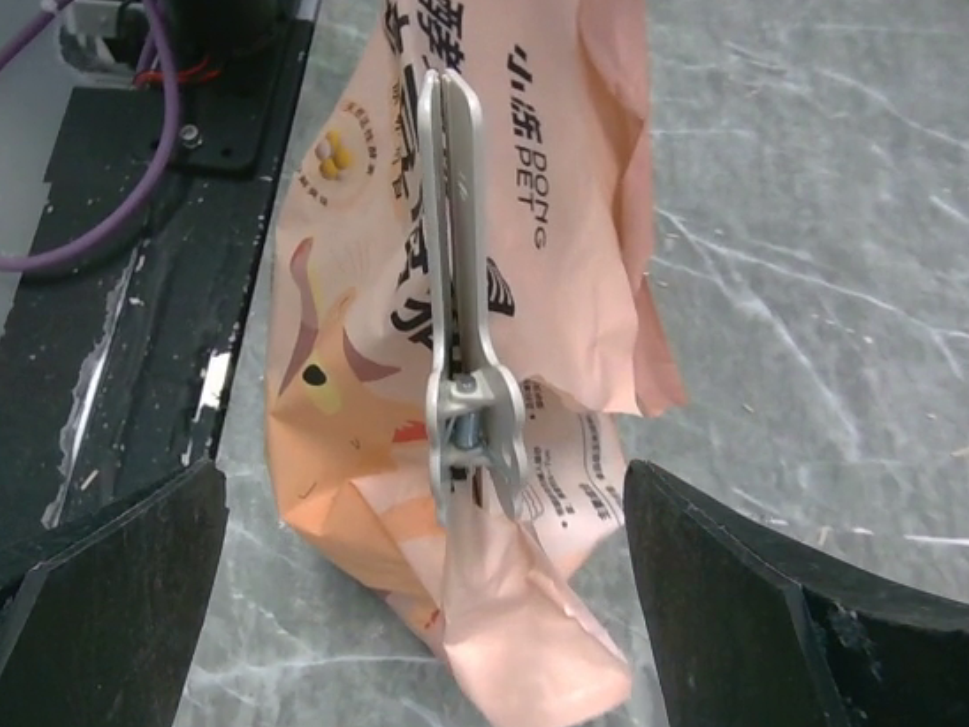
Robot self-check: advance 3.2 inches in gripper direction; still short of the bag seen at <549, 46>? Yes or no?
Yes.
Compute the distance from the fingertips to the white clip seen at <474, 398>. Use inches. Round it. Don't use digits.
One inch.
